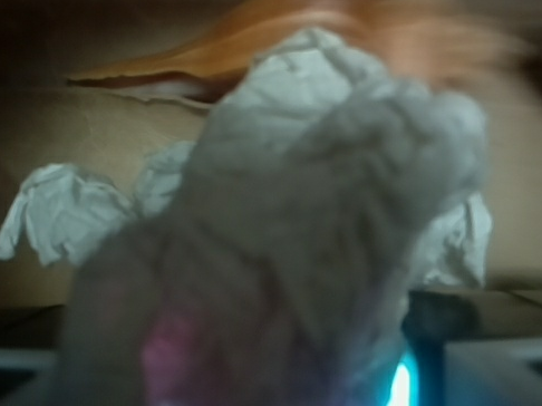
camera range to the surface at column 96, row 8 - 9.2 centimeters
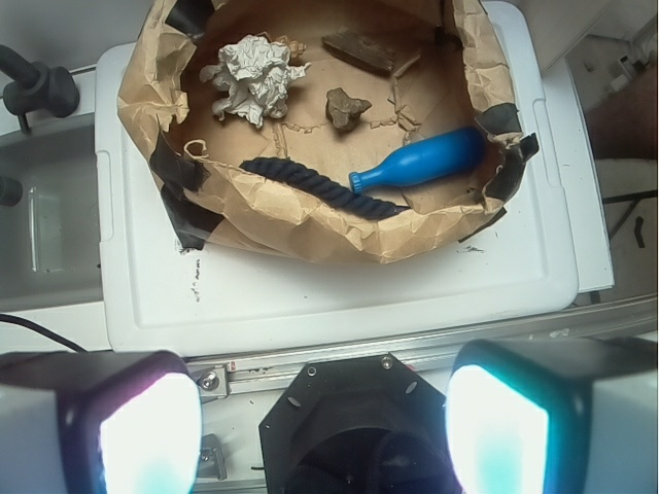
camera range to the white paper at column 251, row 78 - 25.9 centimeters
